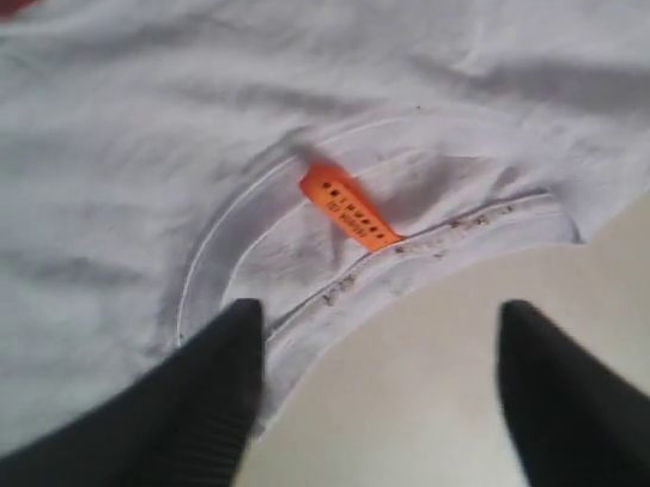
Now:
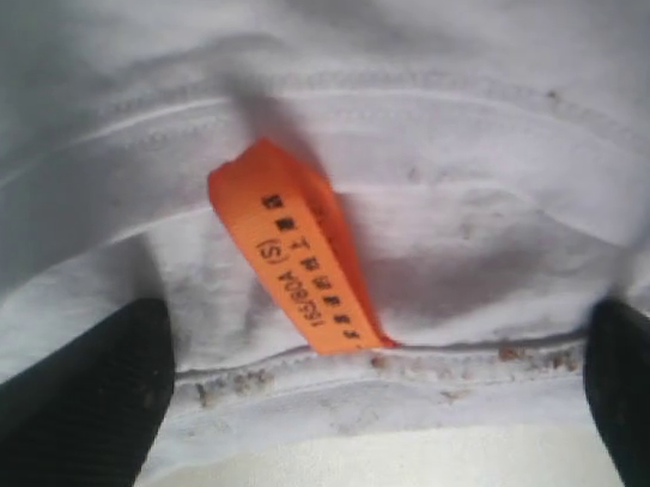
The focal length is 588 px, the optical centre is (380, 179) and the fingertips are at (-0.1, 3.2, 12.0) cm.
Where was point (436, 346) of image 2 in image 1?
[421, 231]
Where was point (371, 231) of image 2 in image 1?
[374, 191]
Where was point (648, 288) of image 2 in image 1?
[504, 172]
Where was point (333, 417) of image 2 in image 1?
[390, 287]
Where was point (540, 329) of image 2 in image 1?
[465, 207]
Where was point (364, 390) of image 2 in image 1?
[399, 267]
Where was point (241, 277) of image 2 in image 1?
[326, 231]
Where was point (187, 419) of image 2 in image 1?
[324, 316]
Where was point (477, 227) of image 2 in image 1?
[417, 172]
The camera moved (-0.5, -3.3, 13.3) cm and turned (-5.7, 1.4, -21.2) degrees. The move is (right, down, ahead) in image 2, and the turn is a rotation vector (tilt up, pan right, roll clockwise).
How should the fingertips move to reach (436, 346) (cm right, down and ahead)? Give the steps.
Same point in image 1: (421, 231)
Lens distortion: small
Corrected for the turn = (421, 231) rotated by (5.7, -1.4, 21.2) degrees = (396, 182)
Parallax in y = 182 − 346 = -164 px
Pixels from centre = 182 − 179 = 3 px
Depth = (focal length × move down − pixels from centre × move ahead) / parallax = (588 × (-3.3) − 3 × 13.3) / (-164) = (-1940.4 − 39.9) / (-164) = -1980.3 / (-164) = 12.1 cm
Right of the camera = (x − centre x) × depth / focal length = (436 − 380) × 12.1 / 588 = 1.2 cm
Down from the camera = (y − centre y) × depth / focal length = (346 − 179) × 12.1 / 588 = 3.4 cm
From the fingertips = (right, down, depth) − fingertips = (1.2, 3.4, 12.1) − (-0.1, 3.2, 12.0) = (1.3, 0.2, 0.1) cm
Between the fingers? yes
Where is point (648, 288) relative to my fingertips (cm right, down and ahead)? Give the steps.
Same point in image 1: (504, 172)
Lens distortion: small
Corrected for the turn = (504, 172) rotated by (5.7, -1.4, 21.2) degrees = (494, 157)
Parallax in x = 494 − 648 = -154 px
Pixels from centre = 494 − 380 = 114 px
Depth = (focal length × move right − pixels from centre × move ahead) / parallax = (588 × (-0.5) − 114 × 13.3) / (-154) = (-294 − 1516.2) / (-154) = -1810.2 / (-154) = 11.8 cm
Right of the camera = (x − centre x) × depth / focal length = (648 − 380) × 11.8 / 588 = 5.4 cm
Down from the camera = (y − centre y) × depth / focal length = (288 − 179) × 11.8 / 588 = 2.2 cm
From the fingertips = (right, down, depth) − fingertips = (5.4, 2.2, 11.8) − (-0.1, 3.2, 12.0) = (5.5, -1.0, -0.2) cm
Between the fingers? no
